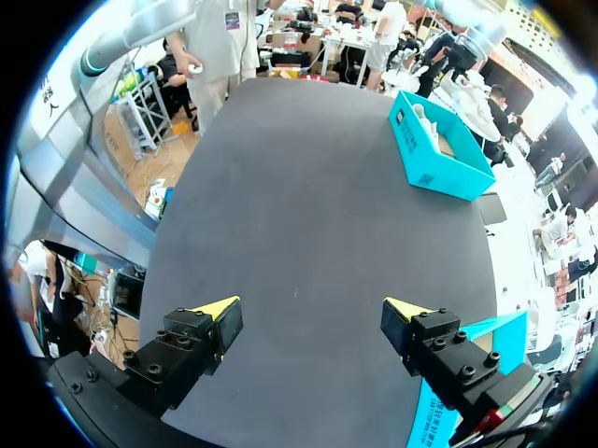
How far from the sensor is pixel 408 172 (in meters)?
0.52

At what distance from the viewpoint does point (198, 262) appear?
1.174 ft

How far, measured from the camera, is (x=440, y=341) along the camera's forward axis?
56 millimetres

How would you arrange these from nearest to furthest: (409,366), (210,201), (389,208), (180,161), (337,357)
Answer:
1. (409,366)
2. (337,357)
3. (210,201)
4. (389,208)
5. (180,161)

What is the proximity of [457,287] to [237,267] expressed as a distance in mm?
534

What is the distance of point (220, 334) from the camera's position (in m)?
0.08

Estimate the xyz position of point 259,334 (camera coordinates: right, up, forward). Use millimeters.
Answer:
(-99, -195, 319)

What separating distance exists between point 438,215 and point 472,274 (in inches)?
8.16

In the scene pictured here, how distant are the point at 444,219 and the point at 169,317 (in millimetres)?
611

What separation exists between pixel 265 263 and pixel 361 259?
196 millimetres

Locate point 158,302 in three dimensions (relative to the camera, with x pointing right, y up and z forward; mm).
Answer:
(-334, -159, 306)

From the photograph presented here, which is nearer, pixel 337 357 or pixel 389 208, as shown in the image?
pixel 337 357

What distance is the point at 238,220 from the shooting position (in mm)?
407

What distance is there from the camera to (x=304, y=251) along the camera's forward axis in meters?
0.40

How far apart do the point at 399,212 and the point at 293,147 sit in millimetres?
335

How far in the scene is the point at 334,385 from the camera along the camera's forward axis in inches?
11.41

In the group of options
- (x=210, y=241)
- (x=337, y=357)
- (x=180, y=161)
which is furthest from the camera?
(x=180, y=161)

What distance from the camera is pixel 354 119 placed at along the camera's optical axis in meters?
0.61

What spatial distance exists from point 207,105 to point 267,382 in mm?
1182

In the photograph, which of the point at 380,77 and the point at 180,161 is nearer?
the point at 180,161

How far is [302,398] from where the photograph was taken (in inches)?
10.72

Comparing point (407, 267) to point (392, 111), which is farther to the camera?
point (392, 111)

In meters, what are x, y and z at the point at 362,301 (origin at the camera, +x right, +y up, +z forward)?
(0.099, -0.143, 0.367)
